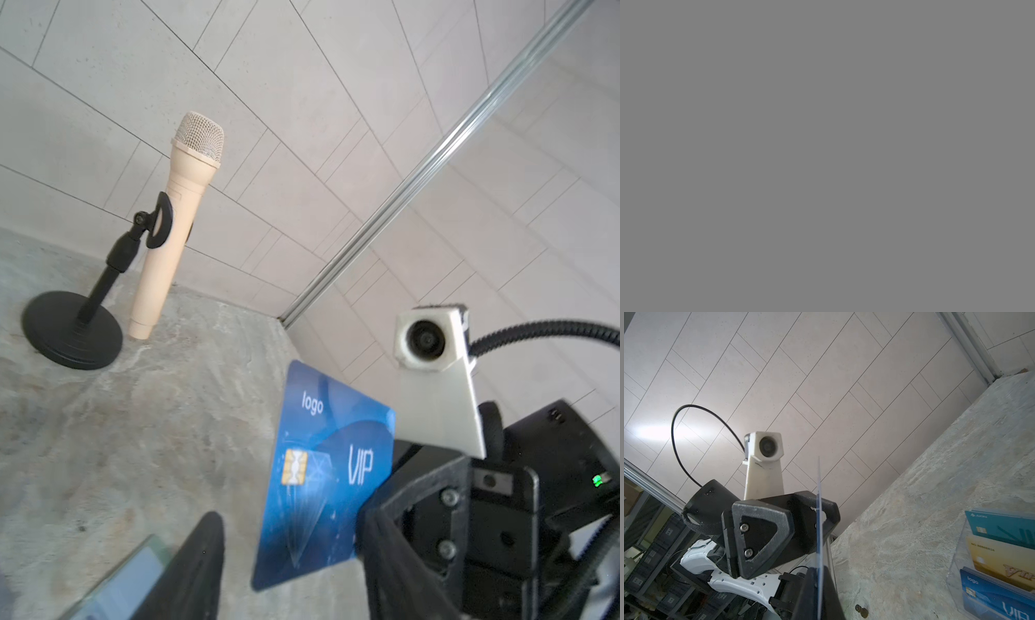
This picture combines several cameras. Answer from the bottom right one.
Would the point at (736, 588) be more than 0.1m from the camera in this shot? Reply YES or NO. YES
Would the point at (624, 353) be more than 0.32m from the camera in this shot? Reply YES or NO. YES
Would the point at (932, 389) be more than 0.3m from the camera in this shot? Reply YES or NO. YES
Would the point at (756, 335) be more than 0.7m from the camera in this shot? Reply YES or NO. NO
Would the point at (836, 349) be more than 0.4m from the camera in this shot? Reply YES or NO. YES
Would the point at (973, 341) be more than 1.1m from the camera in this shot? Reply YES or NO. NO
